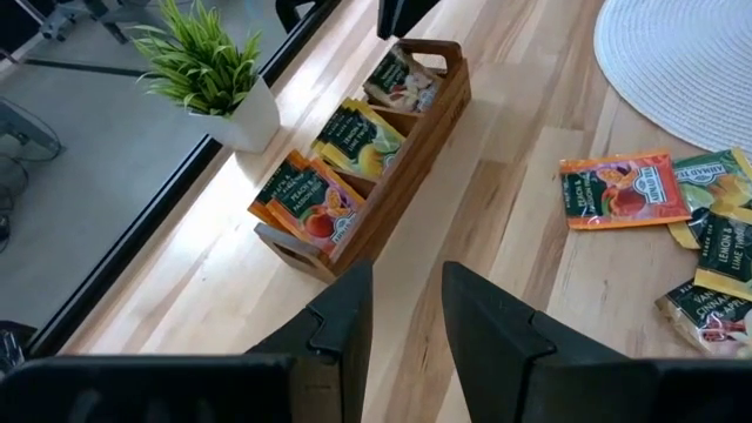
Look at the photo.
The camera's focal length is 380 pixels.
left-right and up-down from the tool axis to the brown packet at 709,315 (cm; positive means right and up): [+18.5, -7.7]
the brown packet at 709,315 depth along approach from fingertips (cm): 9.3
